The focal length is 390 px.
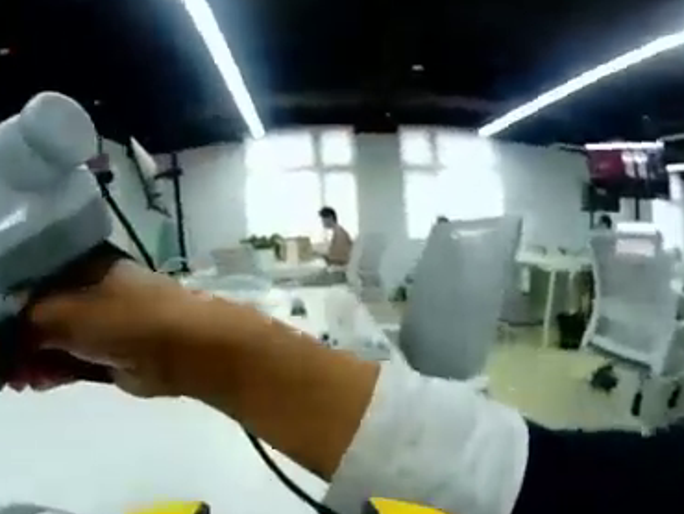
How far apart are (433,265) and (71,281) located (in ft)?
3.46

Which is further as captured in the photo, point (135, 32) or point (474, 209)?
point (474, 209)

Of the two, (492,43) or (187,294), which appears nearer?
(187,294)

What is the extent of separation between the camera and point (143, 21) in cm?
240.8

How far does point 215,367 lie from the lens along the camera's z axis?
0.16m

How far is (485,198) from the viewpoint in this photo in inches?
225.24

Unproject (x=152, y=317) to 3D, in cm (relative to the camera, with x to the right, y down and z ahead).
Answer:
(-8.2, 2.4, 15.6)

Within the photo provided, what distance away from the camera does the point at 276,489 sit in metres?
0.29

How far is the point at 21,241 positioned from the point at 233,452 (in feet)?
1.02

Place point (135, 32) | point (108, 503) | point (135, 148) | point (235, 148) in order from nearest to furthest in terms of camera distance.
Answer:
point (108, 503) < point (135, 148) < point (135, 32) < point (235, 148)

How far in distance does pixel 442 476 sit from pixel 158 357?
14.3 cm

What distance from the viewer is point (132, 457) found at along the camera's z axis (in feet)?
1.06

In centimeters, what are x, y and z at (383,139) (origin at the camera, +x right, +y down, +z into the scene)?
(65.7, -177.4, 573.1)

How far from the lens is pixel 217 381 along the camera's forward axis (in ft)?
0.54

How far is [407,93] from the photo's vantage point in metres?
4.50

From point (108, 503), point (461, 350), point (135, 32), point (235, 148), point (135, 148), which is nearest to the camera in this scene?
point (108, 503)

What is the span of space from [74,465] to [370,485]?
33.7 centimetres

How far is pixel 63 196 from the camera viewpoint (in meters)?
0.14

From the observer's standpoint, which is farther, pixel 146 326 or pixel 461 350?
pixel 461 350

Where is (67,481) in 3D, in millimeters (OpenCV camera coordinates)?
(-259, 207, 260)

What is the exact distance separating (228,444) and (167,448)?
0.07 m

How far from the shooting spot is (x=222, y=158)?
5.58 m

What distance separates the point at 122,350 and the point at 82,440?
0.33 metres
